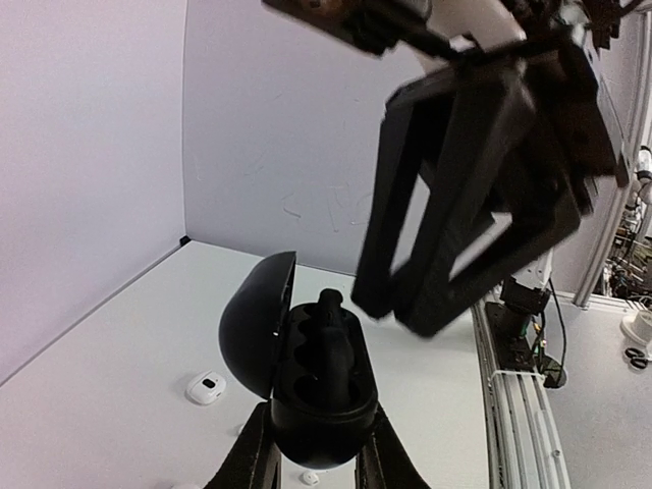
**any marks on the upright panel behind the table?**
Yes, there are a few thin scratch-like lines on it.

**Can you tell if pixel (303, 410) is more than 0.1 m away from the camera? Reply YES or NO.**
NO

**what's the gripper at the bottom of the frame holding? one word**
case

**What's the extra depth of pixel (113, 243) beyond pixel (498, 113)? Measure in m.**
0.560 m

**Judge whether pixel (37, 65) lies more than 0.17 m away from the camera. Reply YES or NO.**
YES

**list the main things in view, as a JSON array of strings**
["open black case", "black robot gripper", "small white device", "white table", "light grey panels", "scissors", "cables"]

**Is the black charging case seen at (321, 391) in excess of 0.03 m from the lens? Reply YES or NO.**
YES

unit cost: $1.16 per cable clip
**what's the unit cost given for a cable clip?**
$1.16 per clip

